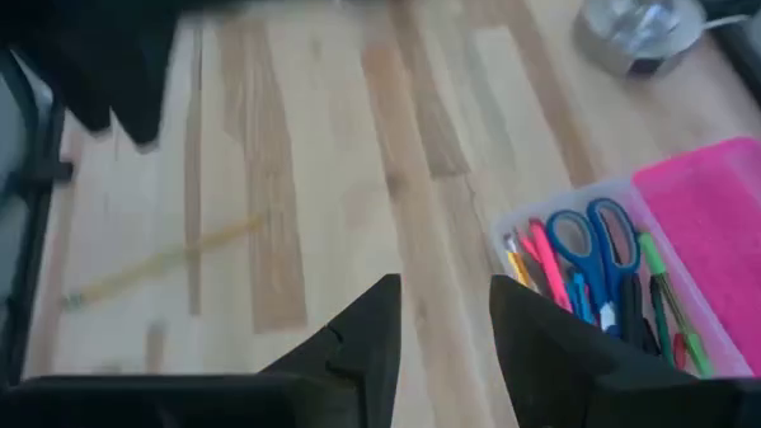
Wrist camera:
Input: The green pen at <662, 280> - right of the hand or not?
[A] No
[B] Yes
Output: [B] Yes
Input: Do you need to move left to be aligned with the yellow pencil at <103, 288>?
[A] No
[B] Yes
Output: [B] Yes
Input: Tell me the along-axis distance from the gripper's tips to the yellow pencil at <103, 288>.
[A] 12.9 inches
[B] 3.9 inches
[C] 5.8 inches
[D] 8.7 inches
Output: [D] 8.7 inches
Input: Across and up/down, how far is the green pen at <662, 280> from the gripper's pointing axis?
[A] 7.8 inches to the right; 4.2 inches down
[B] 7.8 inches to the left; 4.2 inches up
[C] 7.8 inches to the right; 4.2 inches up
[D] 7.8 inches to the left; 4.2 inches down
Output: [A] 7.8 inches to the right; 4.2 inches down
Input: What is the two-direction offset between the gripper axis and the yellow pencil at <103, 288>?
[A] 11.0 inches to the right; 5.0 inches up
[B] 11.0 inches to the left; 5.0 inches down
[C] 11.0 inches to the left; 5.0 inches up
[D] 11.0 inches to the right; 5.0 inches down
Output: [B] 11.0 inches to the left; 5.0 inches down
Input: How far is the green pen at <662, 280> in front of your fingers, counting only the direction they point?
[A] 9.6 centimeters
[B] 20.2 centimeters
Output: [B] 20.2 centimeters
